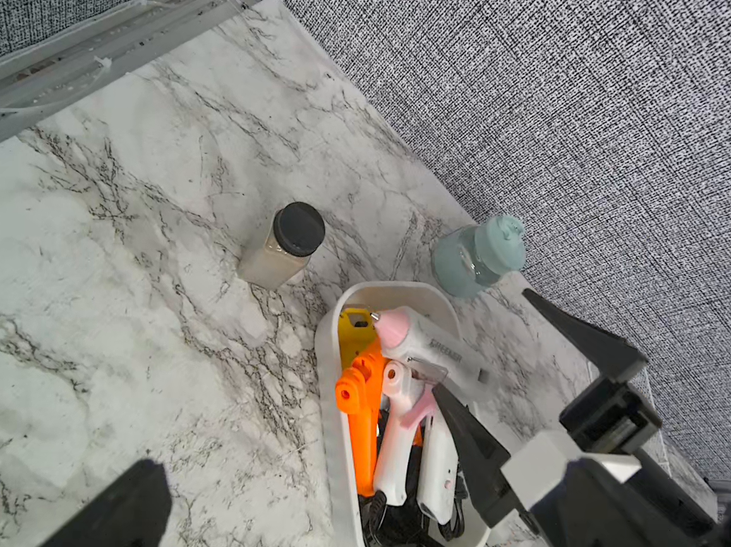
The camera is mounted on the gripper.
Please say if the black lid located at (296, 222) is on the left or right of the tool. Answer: left
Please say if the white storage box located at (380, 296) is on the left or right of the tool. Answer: right
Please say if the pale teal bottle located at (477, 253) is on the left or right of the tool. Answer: right
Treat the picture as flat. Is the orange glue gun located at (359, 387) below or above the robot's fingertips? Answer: Above
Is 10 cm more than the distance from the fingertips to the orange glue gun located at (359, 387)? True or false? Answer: False
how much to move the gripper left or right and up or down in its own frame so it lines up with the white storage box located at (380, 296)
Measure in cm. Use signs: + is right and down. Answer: (2.4, 16.4)
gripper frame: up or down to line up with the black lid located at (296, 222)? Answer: down
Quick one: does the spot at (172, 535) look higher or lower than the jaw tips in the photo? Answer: Lower
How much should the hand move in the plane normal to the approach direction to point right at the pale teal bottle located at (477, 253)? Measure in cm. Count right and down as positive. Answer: (14.2, 15.4)
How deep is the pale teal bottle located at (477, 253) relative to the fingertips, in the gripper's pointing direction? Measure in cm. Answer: 38.0
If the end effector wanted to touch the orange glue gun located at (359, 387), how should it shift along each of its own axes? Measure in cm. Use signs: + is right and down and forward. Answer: (0.1, 16.5, 19.1)
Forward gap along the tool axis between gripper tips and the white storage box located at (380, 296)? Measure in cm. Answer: 31.0
